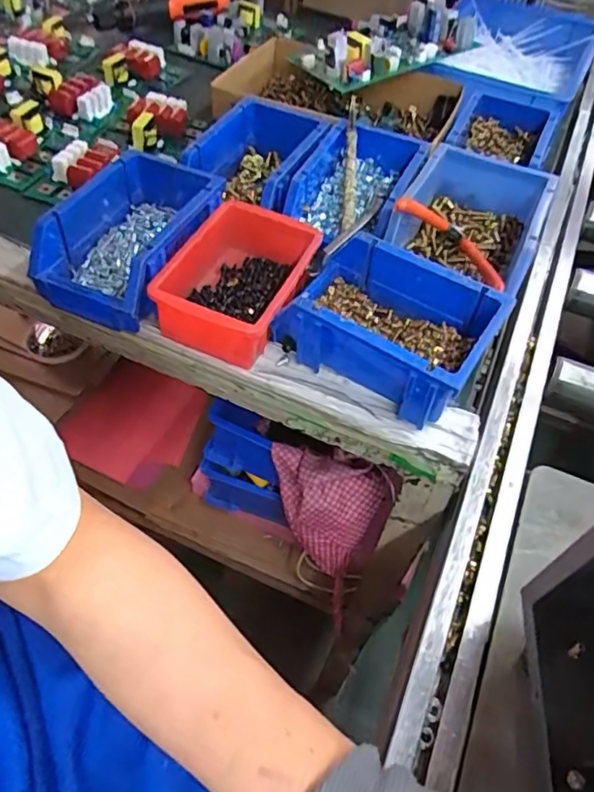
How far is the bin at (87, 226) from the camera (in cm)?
49.8
